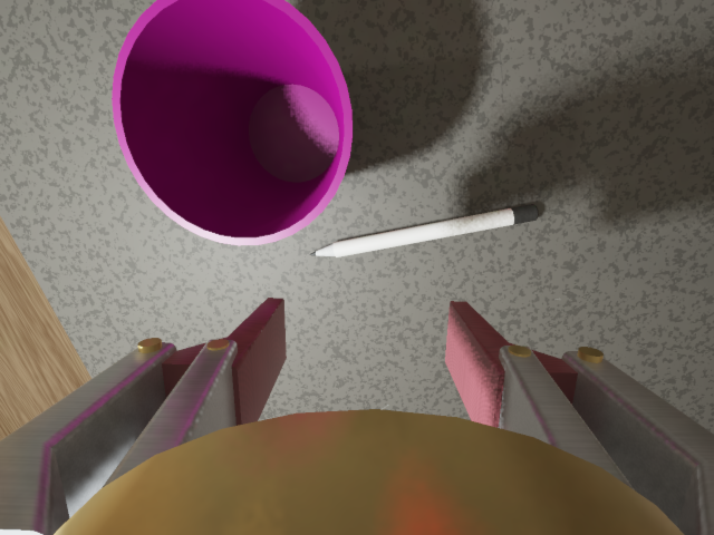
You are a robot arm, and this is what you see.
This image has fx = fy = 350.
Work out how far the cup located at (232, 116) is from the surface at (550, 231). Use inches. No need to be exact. 8
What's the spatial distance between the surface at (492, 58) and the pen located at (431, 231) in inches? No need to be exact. 4
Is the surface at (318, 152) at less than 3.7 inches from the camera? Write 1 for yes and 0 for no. 0
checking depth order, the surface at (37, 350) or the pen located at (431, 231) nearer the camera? pen located at (431, 231)
